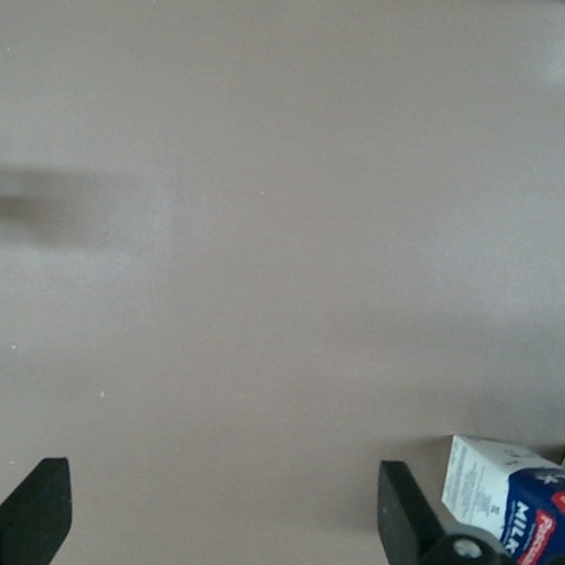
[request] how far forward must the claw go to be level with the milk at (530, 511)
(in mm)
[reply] Approx. 216 mm.
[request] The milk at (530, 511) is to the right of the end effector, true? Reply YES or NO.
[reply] YES
